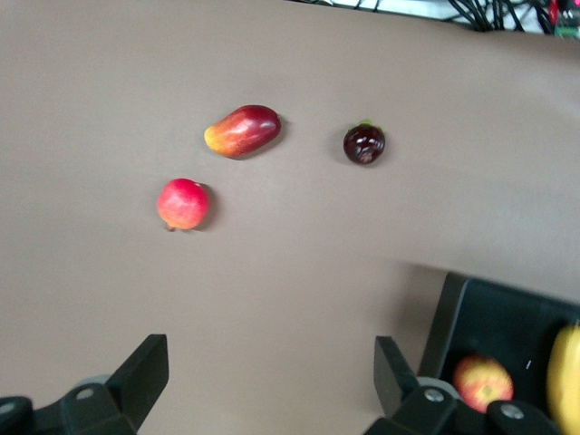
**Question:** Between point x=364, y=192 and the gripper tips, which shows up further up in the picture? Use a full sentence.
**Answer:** In the picture, point x=364, y=192 appears further up.

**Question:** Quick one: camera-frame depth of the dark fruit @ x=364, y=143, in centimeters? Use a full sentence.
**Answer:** From the lens, the dark fruit @ x=364, y=143 is about 50.3 cm away.

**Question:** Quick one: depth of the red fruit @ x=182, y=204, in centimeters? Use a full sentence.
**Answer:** From the lens, the red fruit @ x=182, y=204 is about 52.4 cm away.

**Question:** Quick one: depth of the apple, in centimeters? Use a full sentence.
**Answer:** From the lens, the apple is about 47.9 cm away.

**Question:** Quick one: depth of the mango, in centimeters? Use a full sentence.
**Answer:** From the lens, the mango is about 52.7 cm away.

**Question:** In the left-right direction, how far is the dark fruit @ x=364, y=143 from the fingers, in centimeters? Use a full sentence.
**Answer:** The side-to-side move that centers the gripper on the dark fruit @ x=364, y=143 is 11.3 cm right.

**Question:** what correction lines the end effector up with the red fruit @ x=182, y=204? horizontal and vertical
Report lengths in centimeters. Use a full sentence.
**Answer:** Centering the claw on the red fruit @ x=182, y=204 means moving it 15.5 cm left and 5.6 cm up.

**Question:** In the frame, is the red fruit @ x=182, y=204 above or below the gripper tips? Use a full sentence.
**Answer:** The red fruit @ x=182, y=204 appears above the gripper tips in the frame.

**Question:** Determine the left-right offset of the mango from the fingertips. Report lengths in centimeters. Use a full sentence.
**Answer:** The lateral move that lines the hand up with the mango is 6.6 cm left.

